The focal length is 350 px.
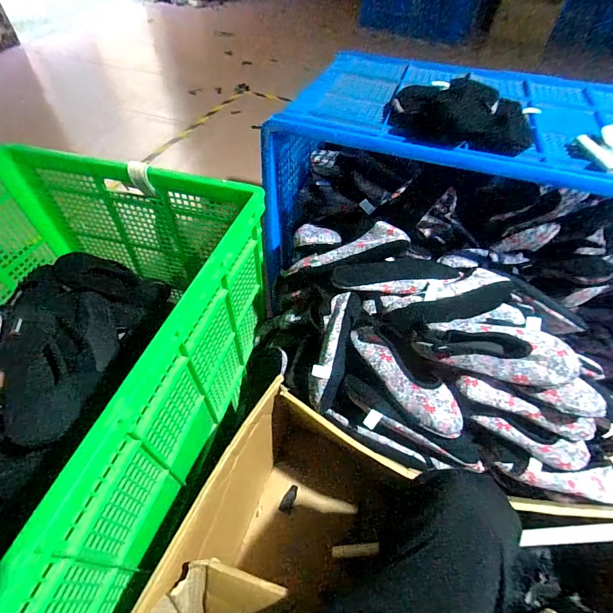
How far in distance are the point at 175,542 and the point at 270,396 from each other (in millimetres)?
276

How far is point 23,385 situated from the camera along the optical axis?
24.56 inches

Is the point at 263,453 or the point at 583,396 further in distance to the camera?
the point at 263,453

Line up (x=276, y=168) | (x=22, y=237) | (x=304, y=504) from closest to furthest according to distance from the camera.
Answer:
(x=276, y=168) → (x=304, y=504) → (x=22, y=237)

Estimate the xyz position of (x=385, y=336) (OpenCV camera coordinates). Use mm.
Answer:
(149, 56, 666)

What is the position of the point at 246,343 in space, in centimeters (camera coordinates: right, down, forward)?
(-15.6, 9.6, 91.4)

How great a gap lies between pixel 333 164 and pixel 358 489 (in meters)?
0.76

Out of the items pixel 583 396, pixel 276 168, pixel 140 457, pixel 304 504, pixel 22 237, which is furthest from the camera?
pixel 22 237

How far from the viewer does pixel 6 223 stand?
34.09 inches

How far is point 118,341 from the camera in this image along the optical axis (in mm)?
854

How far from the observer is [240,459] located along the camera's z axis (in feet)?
2.23

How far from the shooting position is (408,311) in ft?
2.13

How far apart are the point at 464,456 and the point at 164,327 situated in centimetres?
57.9

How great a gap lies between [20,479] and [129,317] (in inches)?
15.45

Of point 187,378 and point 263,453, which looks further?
point 263,453

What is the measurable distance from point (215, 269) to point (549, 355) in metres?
0.57

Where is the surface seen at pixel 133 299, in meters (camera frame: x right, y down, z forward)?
(-0.442, -0.018, 0.904)

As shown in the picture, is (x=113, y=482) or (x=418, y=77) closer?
(x=113, y=482)

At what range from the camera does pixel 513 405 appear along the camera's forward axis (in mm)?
606

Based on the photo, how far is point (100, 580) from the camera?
487 millimetres

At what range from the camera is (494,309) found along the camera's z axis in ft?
2.35

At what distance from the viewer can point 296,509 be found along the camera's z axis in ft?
2.69

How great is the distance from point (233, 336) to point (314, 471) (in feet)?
1.26
